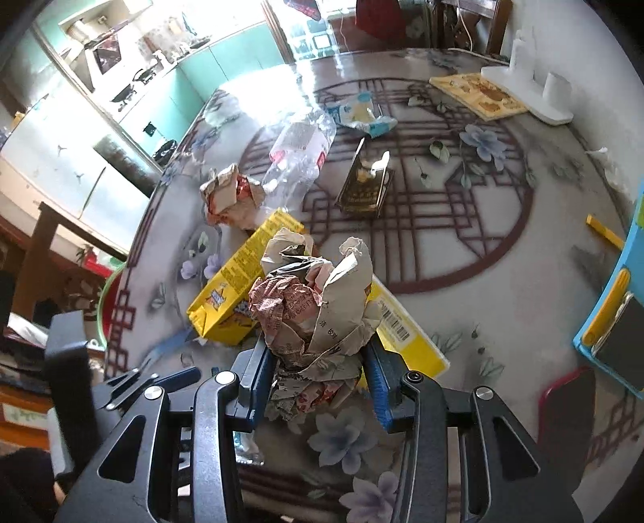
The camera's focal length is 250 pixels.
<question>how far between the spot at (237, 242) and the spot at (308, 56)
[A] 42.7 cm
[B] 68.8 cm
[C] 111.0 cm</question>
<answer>C</answer>
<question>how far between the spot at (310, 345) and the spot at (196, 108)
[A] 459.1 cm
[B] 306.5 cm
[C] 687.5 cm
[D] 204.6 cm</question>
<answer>B</answer>
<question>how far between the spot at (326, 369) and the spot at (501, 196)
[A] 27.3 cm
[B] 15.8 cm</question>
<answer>A</answer>
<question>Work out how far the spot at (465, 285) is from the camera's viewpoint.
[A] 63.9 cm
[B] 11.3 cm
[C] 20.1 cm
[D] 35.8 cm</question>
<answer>C</answer>
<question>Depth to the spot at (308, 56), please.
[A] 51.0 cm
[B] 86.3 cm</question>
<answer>B</answer>
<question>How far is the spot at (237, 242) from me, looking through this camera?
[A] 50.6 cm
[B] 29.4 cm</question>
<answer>B</answer>
